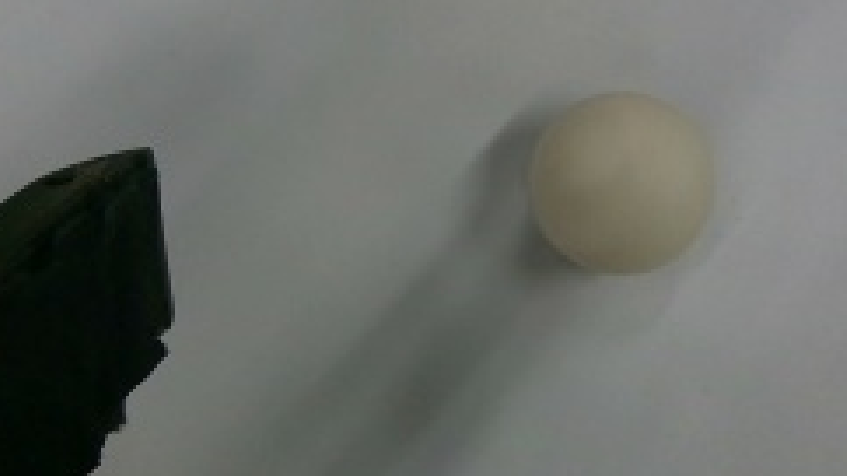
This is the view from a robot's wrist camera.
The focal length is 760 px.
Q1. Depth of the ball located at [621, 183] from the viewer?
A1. 15.1 centimeters

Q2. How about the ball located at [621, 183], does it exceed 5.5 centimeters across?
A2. no

